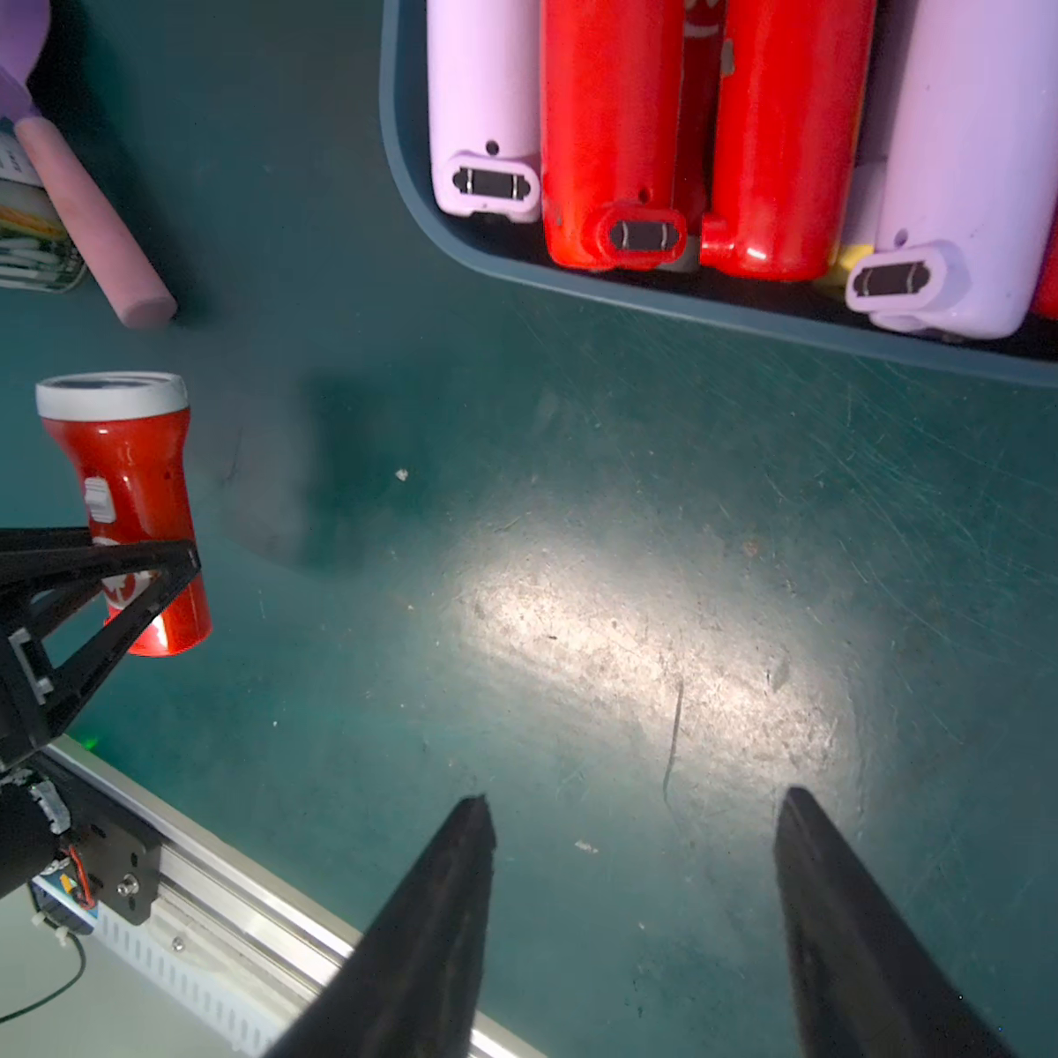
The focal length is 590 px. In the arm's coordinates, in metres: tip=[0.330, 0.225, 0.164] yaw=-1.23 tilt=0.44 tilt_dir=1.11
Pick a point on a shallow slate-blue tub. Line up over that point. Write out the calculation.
Shallow slate-blue tub: at (1054, 354)
Going straight down, the gripper lands at: (749, 586)
Gap right in the image ≈ 0.078 m
Gap up in the image ≈ 0.079 m
Image right, in the arm's axes = (cos(yaw), sin(yaw)) = (cos(-1.23), sin(-1.23)) = (0.334, -0.942)
Image up, in the arm's axes = (-sin(yaw), cos(yaw)) = (0.942, 0.334)
Move = gap right × image right + gap up × image up = 0.078 × (0.334, -0.942) + 0.079 × (0.942, 0.334) = (0.100, -0.047) m
New position = tip + move = (0.330, 0.225) + (0.100, -0.047) = (0.430, 0.178) m
Length of the move = √(0.100² + (-0.047)²) = 0.110 m
Already lined up (within 0.02 m)? 0.110 ≥ 0.02, so no
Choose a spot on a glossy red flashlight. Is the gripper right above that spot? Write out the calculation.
Glossy red flashlight: at (115, 416)
Going straight down, the gripper lands at: (749, 586)
Gap right in the image ≈ -0.243 m
Gap up in the image ≈ 0.062 m
Image right, in the arm's axes = (cos(yaw), sin(yaw)) = (cos(-1.23), sin(-1.23)) = (0.334, -0.942)
Image up, in the arm's axes = (-sin(yaw), cos(yaw)) = (0.942, 0.334)
Move = gap right × image right + gap up × image up = -0.243 × (0.334, -0.942) + 0.062 × (0.942, 0.334) = (-0.023, 0.250) m
New position = tip + move = (0.330, 0.225) + (-0.023, 0.250) = (0.307, 0.475) m
Length of the move = √((-0.023)² + 0.250²) = 0.251 m
Lined up (within 0.02 m)? 0.251 ≥ 0.02, so no
